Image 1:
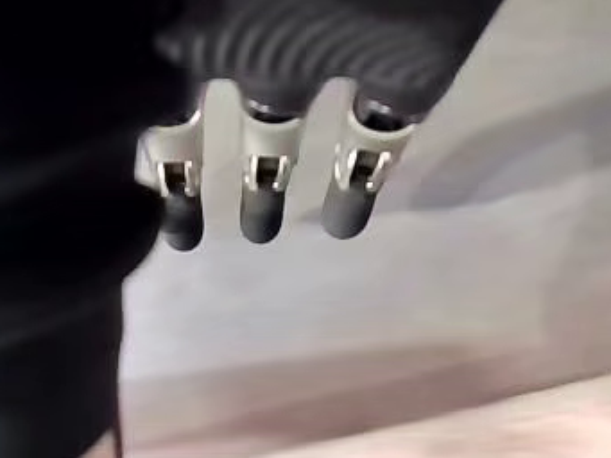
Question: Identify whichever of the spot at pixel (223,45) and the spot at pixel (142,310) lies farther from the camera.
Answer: spot at pixel (142,310)

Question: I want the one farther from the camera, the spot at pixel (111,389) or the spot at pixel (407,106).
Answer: spot at pixel (407,106)

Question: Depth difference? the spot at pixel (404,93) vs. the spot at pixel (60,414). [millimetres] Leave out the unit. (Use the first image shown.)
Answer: 31

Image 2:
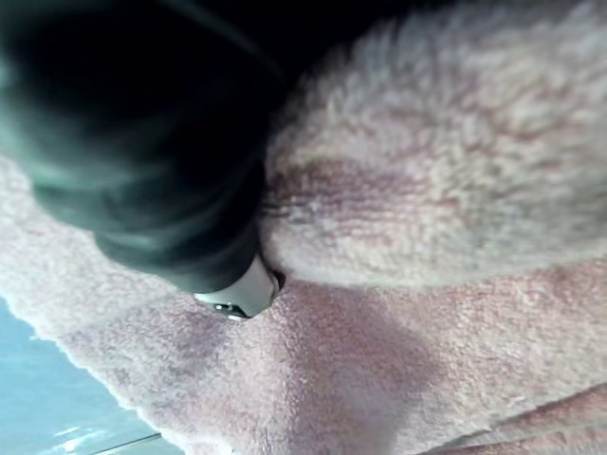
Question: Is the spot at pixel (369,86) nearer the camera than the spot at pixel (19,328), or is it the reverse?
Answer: spot at pixel (369,86)

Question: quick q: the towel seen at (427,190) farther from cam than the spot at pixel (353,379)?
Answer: Nope.

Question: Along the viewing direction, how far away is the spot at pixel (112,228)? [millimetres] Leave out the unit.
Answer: 68

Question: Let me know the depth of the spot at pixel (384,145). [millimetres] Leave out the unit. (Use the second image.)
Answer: 74

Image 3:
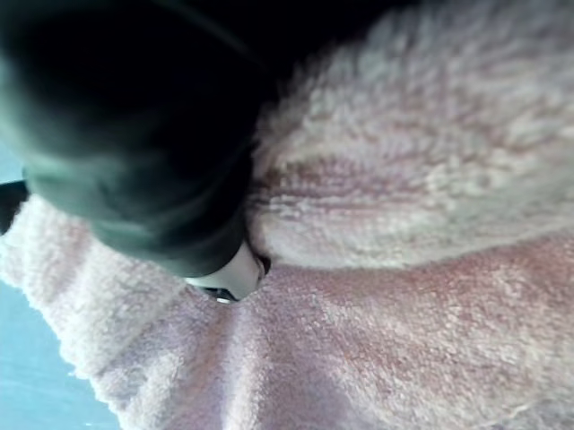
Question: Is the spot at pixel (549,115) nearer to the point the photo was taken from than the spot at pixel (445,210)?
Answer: Yep.

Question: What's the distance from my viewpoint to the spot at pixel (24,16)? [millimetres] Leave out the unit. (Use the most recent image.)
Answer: 35

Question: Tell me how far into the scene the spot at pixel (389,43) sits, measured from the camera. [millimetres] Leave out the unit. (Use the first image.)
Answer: 79

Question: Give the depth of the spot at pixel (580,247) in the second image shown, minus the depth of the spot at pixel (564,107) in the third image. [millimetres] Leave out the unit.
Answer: 30

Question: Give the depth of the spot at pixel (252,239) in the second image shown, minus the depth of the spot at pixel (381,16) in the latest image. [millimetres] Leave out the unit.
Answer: 35

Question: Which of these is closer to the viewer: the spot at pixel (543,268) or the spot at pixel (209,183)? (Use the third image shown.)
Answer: spot at pixel (209,183)

